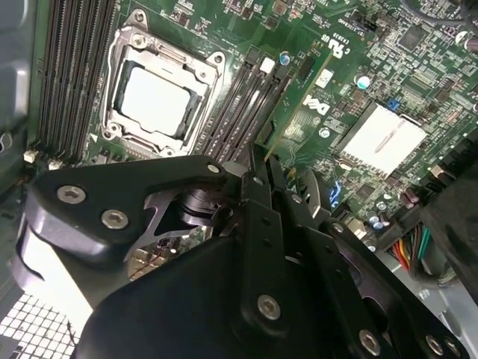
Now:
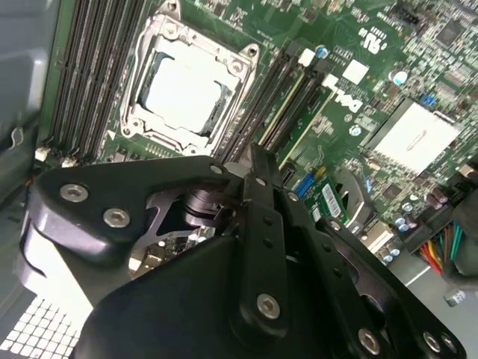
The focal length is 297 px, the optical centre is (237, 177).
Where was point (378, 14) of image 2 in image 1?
[339, 20]
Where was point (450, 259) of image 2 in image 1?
[418, 258]
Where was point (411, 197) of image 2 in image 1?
[385, 196]
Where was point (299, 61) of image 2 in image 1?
[261, 69]
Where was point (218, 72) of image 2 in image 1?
[186, 79]
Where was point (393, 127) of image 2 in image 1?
[359, 129]
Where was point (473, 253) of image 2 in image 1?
[438, 254]
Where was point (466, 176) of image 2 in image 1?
[436, 176]
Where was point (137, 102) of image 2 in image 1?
[113, 107]
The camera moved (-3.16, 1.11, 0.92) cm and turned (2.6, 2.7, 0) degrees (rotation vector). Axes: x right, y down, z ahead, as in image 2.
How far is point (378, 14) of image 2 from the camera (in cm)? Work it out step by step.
In image 1: (339, 20)
Lens distortion: small
With the camera's turn undone = (339, 20) rotated by (-2.6, -2.7, 0) degrees = (322, 39)
Shift in x = 322 - 378 = -56 px
Pixels from centre = 322 - 237 = 85 px
Depth = (focal length × move right - pixels from centre × move ahead) / shift = (297 × (-3.16) - 85 × 0.92) / (-56) = (-938.52 - 78.2) / (-56) = -1016.72 / (-56) = 18.2 cm
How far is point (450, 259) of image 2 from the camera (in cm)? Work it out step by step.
In image 1: (418, 258)
Lens distortion: small
With the camera's turn undone = (418, 258) rotated by (-2.6, -2.7, 0) degrees = (402, 270)
Shift in x = 402 - 450 = -48 px
Pixels from centre = 402 - 237 = 165 px
Depth = (focal length × move right - pixels from centre × move ahead) / shift = (297 × (-3.16) - 165 × 0.92) / (-48) = (-938.52 - 151.8) / (-48) = -1090.32 / (-48) = 22.7 cm
